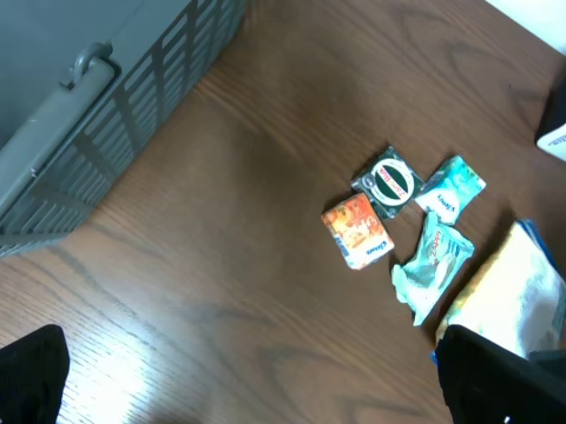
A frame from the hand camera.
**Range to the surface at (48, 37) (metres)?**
I'd say 0.385 metres.

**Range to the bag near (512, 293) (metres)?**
It's about 0.444 metres away.

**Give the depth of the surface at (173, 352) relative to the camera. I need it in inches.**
Depth: 15.9 inches.

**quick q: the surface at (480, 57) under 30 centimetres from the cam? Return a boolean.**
false

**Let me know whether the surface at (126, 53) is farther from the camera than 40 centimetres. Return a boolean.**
false

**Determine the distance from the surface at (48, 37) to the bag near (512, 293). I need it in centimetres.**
roughly 57.7 centimetres

